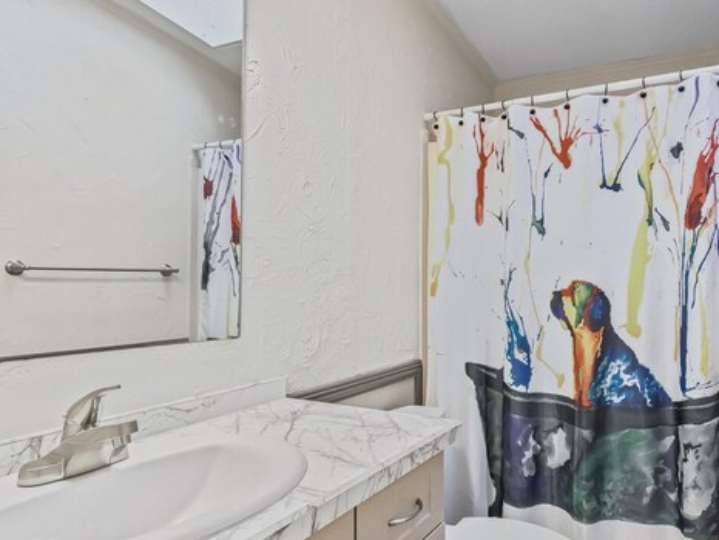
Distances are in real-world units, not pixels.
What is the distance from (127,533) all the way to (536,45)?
101 inches

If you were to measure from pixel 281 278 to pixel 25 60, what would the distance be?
69cm

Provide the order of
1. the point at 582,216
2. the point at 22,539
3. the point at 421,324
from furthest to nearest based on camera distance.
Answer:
the point at 421,324
the point at 582,216
the point at 22,539

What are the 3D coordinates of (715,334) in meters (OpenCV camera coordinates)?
(1.14, 0.20, 1.56)

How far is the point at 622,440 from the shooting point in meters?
1.66

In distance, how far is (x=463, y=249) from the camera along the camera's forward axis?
201 cm

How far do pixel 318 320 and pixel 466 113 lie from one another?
3.59ft

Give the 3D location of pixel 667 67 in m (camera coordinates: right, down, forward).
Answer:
(1.59, -1.05, 2.60)

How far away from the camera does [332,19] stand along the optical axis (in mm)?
1641

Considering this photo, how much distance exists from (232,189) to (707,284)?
1451mm

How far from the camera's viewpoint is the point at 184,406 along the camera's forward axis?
3.61 ft

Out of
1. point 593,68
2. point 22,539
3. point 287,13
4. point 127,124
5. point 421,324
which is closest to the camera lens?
point 22,539

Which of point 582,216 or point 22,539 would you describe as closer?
point 22,539

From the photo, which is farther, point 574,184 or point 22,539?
point 574,184

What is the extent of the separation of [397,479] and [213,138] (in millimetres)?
857

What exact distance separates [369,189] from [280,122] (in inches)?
18.7

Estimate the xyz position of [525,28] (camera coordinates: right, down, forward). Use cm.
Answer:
(76, -109, 235)

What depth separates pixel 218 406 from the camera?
118 centimetres

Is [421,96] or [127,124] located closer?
[127,124]

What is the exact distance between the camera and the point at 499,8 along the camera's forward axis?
2198 mm

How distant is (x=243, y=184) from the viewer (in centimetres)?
129

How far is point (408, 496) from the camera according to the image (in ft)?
3.04

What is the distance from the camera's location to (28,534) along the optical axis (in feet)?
2.36
